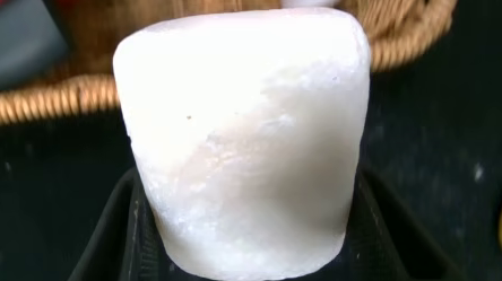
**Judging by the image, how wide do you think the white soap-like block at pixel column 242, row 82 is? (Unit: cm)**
6.1

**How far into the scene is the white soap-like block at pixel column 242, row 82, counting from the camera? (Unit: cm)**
8.4

